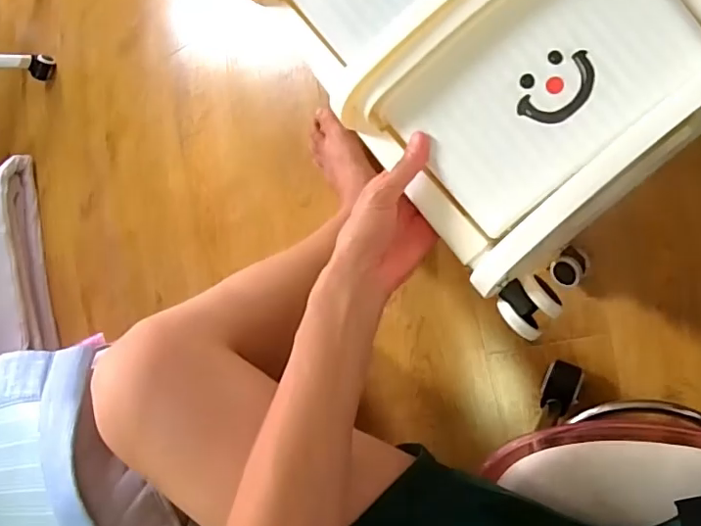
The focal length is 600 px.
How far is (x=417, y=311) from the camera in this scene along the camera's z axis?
2.748 ft

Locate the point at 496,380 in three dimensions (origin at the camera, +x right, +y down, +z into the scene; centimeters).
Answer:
(19.5, 15.7, 77.9)

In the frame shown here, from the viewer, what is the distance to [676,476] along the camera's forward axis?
0.43 meters

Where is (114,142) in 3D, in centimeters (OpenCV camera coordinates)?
(-48.3, -23.7, 110.6)

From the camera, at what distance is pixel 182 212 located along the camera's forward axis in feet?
3.37

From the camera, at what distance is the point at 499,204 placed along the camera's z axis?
431 mm

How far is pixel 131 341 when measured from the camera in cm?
46.2

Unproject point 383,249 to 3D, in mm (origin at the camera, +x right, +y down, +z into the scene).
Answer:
(25, -10, 461)

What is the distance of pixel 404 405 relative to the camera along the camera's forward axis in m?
0.85

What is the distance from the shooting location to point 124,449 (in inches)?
17.00

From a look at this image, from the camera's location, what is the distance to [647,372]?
0.68m

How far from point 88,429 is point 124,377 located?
0.09 meters

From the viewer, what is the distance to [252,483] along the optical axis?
38.4 centimetres
